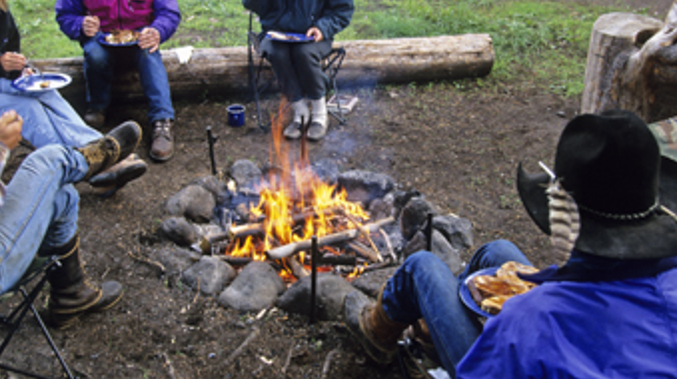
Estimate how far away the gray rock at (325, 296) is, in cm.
330.3
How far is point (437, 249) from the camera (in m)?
3.668
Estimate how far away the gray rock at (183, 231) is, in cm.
389.6
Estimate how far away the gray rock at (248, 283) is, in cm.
343.1
